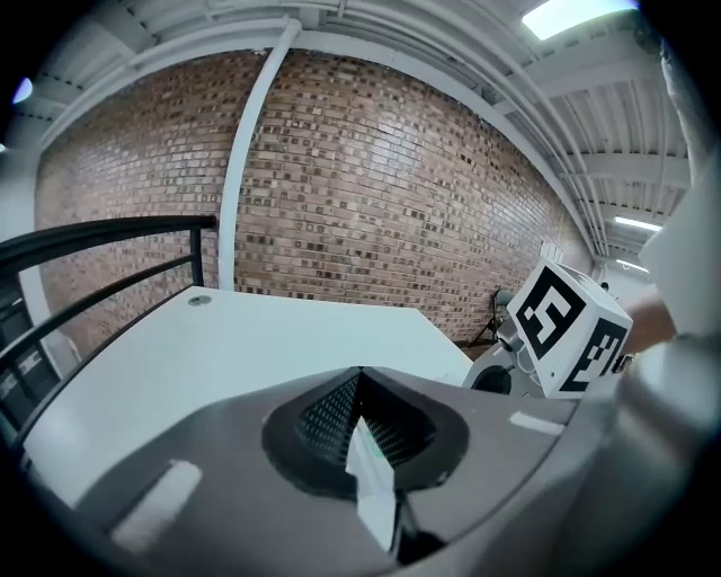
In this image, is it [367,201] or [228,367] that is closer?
[228,367]

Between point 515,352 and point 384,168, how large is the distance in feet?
4.114

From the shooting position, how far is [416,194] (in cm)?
113.3

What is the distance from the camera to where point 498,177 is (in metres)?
1.219

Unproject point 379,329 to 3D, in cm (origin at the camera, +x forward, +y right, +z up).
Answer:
(44.8, 4.7, -11.9)

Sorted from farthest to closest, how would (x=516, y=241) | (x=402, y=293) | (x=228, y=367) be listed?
(x=516, y=241)
(x=402, y=293)
(x=228, y=367)

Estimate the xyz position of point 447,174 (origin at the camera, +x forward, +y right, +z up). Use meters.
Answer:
(1.124, 0.683, 0.885)

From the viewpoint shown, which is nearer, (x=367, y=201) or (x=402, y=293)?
(x=367, y=201)

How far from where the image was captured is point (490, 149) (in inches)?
43.69

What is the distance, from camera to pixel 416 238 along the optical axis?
49.04 inches

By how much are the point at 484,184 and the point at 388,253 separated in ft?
3.783

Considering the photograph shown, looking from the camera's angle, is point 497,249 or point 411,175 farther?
point 497,249

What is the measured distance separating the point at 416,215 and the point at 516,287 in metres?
1.784

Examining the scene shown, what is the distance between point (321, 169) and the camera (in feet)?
3.117

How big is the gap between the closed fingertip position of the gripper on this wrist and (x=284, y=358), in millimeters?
235

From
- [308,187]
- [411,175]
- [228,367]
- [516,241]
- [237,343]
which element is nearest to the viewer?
[228,367]

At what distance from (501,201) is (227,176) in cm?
224.0

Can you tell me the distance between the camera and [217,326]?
0.300 m

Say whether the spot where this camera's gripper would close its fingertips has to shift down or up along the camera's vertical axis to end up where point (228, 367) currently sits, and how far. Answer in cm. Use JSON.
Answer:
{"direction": "down", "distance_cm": 8.0}

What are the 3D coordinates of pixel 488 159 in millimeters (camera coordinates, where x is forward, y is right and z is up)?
(1140, 1173, 1169)

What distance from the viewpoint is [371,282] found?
1281 mm

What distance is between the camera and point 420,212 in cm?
118.5

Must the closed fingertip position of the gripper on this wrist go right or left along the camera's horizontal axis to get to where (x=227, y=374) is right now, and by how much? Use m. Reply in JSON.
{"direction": "left", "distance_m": 0.217}

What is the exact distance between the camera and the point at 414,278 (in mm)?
1355

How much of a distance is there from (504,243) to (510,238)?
0.455 feet

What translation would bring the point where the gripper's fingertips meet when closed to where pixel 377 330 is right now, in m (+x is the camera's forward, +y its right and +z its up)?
(0.334, 0.036, -0.067)

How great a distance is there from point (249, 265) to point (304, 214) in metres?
0.512
